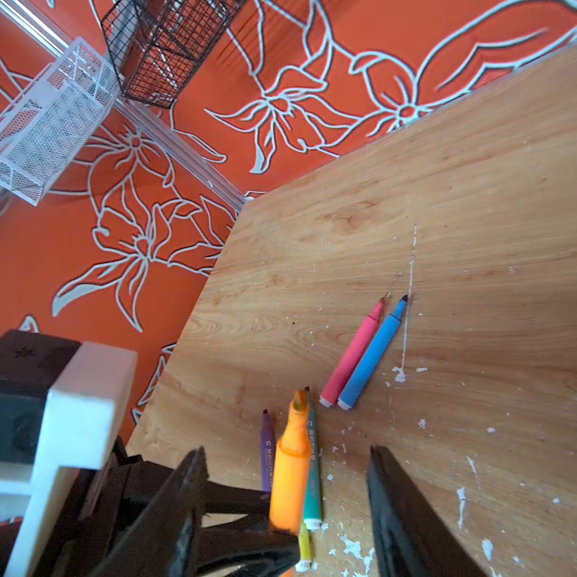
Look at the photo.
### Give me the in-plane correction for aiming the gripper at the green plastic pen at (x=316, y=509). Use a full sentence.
Aligning the claw with the green plastic pen at (x=316, y=509) in the gripper frame takes 27 millimetres right and 208 millimetres down.

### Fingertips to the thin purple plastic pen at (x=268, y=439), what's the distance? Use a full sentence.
From the end effector fingertips to the thin purple plastic pen at (x=268, y=439) it is 298 millimetres.

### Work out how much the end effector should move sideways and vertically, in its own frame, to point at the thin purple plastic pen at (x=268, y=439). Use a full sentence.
It's 19 millimetres left and 229 millimetres down in the gripper's frame.

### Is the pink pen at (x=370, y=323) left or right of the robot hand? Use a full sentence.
Relative to my fingers, the pink pen at (x=370, y=323) is on my right.

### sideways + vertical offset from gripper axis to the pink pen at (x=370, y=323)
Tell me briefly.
Move the gripper 91 millimetres right and 105 millimetres down.

